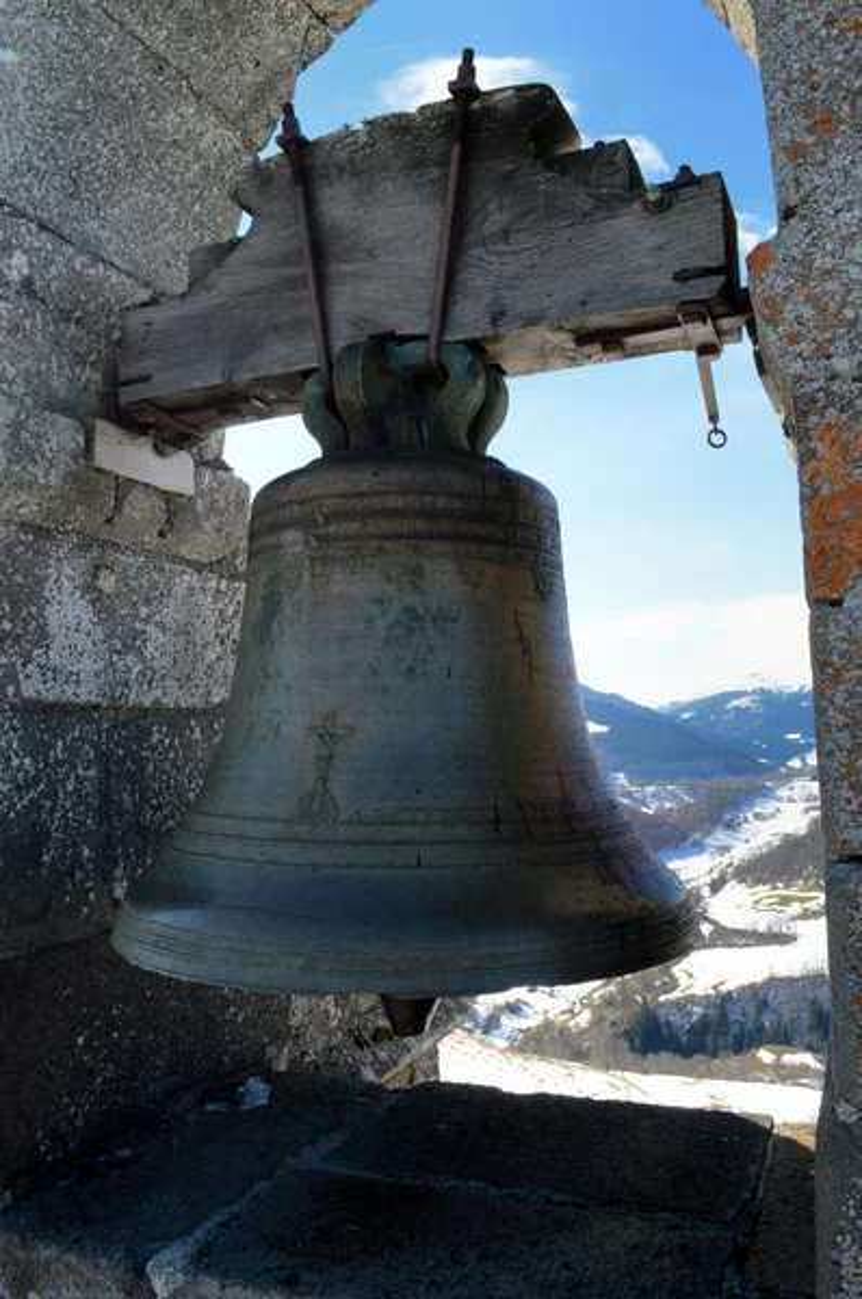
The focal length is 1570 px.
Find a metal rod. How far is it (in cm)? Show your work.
Location: (451, 200)
Opposite edges: (434, 369), (468, 48)
Apparent size = sqrt((468 - 434)**2 + (369 - 48)**2) = 323 px
Physical size ~ 45.2 cm
Depth = focal length * physical size / apparent size = 1570 * 45.2 / 323 = 219.7 cm
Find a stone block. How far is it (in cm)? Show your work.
Location: (566, 1148)
Opposite edges: (336, 1148), (761, 1165)
Apparent size = sqrt((761 - 336)**2 + (1165 - 1148)**2) = 425 px
Physical size ~ 63.0 cm
Depth = focal length * physical size / apparent size = 1570 * 63.0 / 425 = 232.7 cm
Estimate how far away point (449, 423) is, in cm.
219.4
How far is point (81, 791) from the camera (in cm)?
244.5
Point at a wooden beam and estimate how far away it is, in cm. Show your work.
Location: (384, 254)
Opposite edges: (124, 323), (726, 206)
Apparent size = sqrt((726 - 124)**2 + (323 - 206)**2) = 613 px
Physical size ~ 88.2 cm
Depth = focal length * physical size / apparent size = 1570 * 88.2 / 613 = 225.9 cm
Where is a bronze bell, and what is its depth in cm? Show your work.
Location: (406, 732)
Opposite edges: (399, 992), (412, 343)
Apparent size = sqrt((412 - 399)**2 + (992 - 343)**2) = 649 px
Physical size ~ 86.7 cm
Depth = focal length * physical size / apparent size = 1570 * 86.7 / 649 = 209.7 cm
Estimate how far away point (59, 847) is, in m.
2.387
